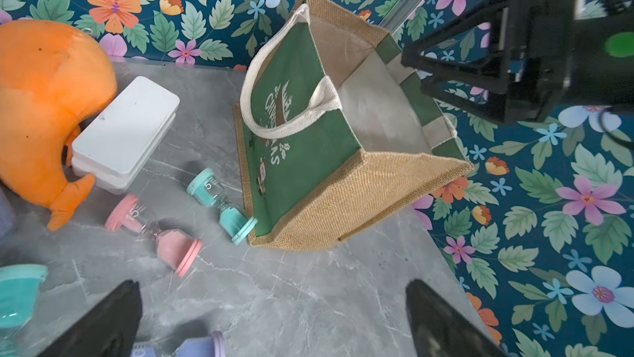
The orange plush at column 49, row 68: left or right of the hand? left
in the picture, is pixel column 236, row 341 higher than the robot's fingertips no
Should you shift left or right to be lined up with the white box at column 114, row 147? left
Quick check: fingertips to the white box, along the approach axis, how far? 21.4 centimetres
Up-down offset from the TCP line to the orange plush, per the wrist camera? up by 2.1 centimetres
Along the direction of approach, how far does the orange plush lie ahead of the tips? 22.8 centimetres
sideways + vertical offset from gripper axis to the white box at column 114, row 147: left by 18.8 centimetres / down by 6.1 centimetres
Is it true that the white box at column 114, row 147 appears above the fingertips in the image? yes
